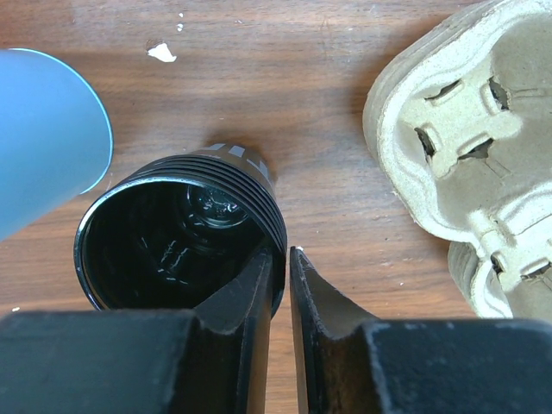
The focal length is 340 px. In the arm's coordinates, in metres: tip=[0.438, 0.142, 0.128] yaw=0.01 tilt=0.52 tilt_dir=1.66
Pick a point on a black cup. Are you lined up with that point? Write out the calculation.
Black cup: at (178, 228)
Going straight down, the gripper lands at: (279, 253)
Offset right in the image ≈ -0.066 m
Offset up in the image ≈ -0.014 m, ignoring height (the point only appears above the landing spot because of the viewpoint)
Image right, in the arm's axes = (cos(yaw), sin(yaw)) = (cos(0.01), sin(0.01)) = (1.000, 0.010)
Image up, in the arm's axes = (-sin(yaw), cos(yaw)) = (-0.010, 1.000)
Move = offset right * image right + offset up * image up = -0.066 * (1.000, 0.010) + (-0.014) * (-0.010, 1.000) = (-0.066, -0.015) m
Target = tip + move = (0.438, 0.142) + (-0.066, -0.015) = (0.372, 0.127) m
Distance to move = sqrt((-0.066)^2 + (-0.015)^2) = 0.068 m
Lined up (within 0.02 m)? 0.068 >= 0.02, so no
